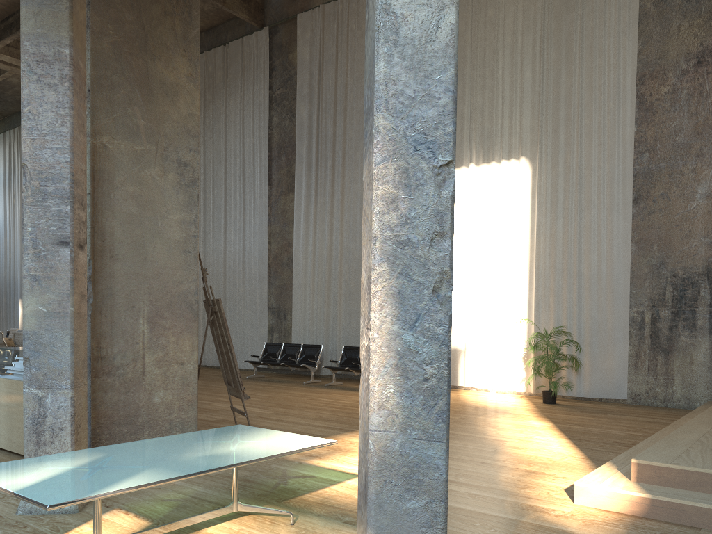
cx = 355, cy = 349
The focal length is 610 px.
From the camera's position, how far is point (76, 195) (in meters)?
4.14

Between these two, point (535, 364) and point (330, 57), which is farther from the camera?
point (330, 57)

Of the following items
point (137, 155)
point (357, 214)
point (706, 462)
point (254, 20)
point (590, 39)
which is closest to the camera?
point (706, 462)

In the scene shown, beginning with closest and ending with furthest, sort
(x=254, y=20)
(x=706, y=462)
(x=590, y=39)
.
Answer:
(x=706, y=462), (x=590, y=39), (x=254, y=20)

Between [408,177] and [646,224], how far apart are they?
9.25 meters

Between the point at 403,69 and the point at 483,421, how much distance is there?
21.6 feet

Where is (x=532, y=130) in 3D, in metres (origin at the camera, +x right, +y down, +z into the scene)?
(3.24, -4.03, 11.24)

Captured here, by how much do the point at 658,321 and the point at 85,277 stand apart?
9.05m

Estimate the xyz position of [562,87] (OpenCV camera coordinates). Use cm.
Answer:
(367, -465, 1085)

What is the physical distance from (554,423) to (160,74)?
6.27 meters

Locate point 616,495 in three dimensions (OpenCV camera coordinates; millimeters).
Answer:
(1849, 1035, 4338)

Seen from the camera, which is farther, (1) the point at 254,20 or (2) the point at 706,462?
(1) the point at 254,20

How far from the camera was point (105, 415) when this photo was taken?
514cm

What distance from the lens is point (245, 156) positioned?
15916 millimetres

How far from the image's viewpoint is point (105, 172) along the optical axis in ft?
16.6

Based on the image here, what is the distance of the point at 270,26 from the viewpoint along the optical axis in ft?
50.2

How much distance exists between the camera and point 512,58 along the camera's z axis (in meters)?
11.4

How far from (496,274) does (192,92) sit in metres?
7.45

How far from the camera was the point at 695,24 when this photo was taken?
972 cm

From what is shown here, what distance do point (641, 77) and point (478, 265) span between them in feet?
13.6

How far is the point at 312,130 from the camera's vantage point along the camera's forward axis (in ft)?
47.6

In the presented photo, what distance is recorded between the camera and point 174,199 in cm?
559

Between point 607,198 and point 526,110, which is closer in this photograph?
point 607,198
